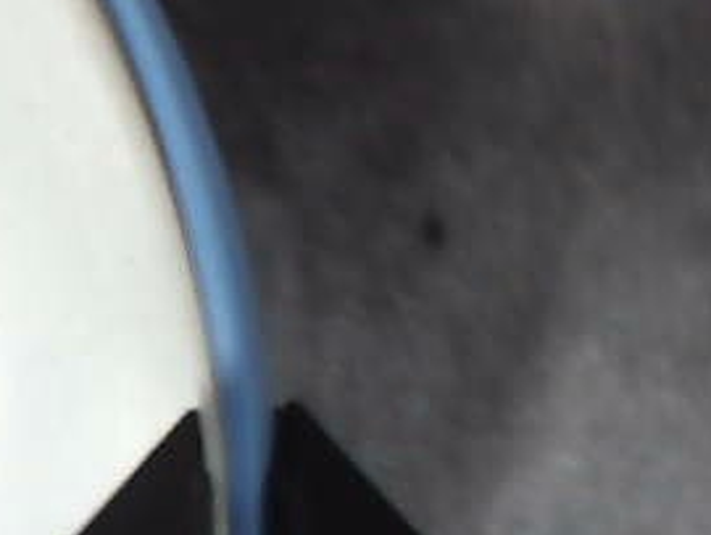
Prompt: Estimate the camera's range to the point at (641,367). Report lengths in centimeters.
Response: 15.1 centimeters.

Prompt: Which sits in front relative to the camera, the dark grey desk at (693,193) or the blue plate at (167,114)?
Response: The blue plate.

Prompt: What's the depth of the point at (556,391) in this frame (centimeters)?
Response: 15.5 centimeters.

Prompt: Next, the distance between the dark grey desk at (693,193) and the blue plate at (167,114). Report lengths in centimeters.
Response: 6.5 centimeters.

